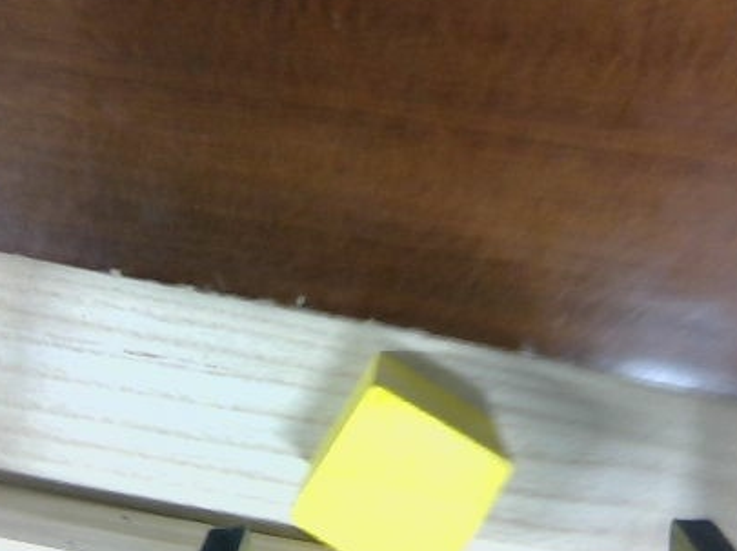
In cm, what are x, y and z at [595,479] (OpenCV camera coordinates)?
(8.1, 7.2, 29.9)

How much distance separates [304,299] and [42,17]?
93mm

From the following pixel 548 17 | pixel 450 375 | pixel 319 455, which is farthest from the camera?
pixel 450 375

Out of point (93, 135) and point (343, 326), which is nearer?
point (93, 135)

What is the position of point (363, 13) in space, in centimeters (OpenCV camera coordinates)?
(-0.1, -6.3, 20.2)

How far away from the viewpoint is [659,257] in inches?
8.05

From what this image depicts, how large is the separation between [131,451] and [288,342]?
0.224ft

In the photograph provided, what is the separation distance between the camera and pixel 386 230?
0.206 m

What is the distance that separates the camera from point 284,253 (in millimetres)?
207

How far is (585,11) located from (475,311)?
0.254ft

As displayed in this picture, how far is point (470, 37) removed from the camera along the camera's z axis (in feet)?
0.663

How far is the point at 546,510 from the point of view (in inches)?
11.85

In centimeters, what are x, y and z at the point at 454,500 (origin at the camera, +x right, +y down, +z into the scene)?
(2.5, 6.7, 25.1)

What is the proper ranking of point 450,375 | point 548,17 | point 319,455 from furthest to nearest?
point 450,375, point 319,455, point 548,17

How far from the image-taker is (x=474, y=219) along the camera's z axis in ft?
0.673

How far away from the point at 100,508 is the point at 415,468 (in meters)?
0.123

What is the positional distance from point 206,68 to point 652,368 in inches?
5.17

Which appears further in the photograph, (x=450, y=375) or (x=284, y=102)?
(x=450, y=375)

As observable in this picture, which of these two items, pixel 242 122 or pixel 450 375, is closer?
pixel 242 122

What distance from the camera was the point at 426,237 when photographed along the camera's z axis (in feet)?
0.675

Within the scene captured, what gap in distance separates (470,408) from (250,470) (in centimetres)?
8.1

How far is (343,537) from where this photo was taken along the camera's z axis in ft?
0.833

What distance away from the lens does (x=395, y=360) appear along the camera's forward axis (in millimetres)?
297
